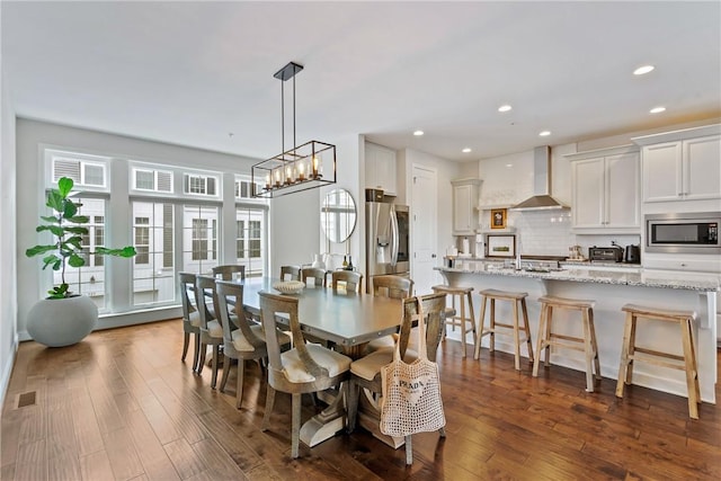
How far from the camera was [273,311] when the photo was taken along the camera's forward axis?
2.05 meters

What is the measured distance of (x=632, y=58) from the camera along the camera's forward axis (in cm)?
278

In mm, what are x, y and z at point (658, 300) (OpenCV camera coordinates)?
(2515, 504, 2797)

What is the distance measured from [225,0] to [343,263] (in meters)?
3.50

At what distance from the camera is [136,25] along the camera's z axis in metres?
2.32

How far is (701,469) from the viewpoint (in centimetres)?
183

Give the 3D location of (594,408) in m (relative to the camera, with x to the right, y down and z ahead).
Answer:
(1.76, 1.26, 2.49)

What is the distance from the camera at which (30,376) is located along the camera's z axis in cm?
311

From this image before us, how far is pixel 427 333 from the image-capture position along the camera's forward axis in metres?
2.03

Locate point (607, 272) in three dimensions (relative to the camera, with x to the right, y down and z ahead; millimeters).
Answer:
(2531, 323, 3393)

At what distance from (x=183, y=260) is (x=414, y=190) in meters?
4.05

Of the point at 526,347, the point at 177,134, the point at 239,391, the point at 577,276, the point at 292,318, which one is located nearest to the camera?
the point at 292,318

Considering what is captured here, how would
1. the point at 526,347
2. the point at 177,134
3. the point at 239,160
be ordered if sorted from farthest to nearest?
the point at 239,160 → the point at 177,134 → the point at 526,347

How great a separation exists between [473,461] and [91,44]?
3.94 metres

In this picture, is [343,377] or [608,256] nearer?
[343,377]

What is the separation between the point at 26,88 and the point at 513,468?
5.24m

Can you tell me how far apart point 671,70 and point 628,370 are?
2.72 m

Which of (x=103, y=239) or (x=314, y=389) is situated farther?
(x=103, y=239)

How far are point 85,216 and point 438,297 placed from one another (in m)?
4.85

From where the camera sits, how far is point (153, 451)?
202 cm

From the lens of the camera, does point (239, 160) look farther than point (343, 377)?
Yes

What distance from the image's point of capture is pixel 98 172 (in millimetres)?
4844

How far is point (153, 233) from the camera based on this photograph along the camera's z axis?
526cm
